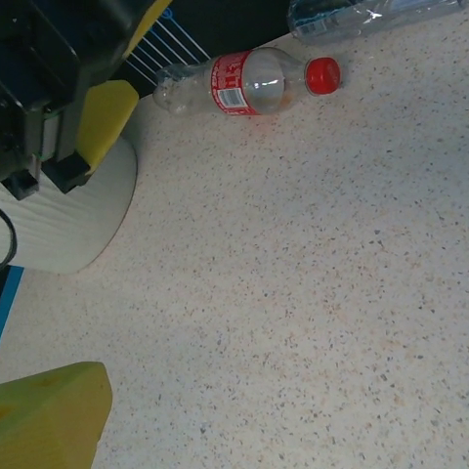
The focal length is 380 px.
Query: When adding a border on one side to centre the red cap near (321,70), which side is left without a border, right or left?
Result: left
Query: The red cap near (321,70) sits toward which compass direction, east or west, if this photo was taken with the camera level and looking south?
Result: west
